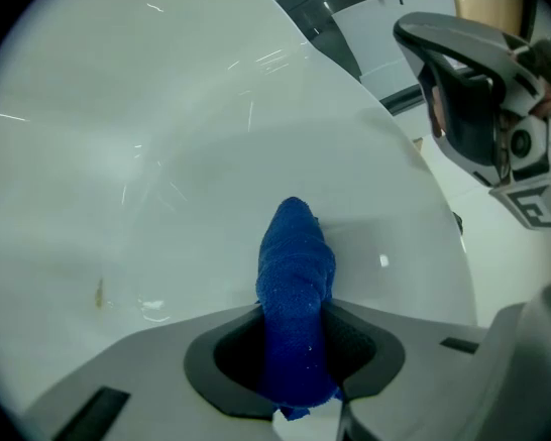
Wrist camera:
The distance from the camera to point (400, 103) comes out to 0.707 m.
The distance from the camera to point (269, 335) comes out to 0.078 m.
The distance from the camera to point (248, 321) comes out to 0.075 m.
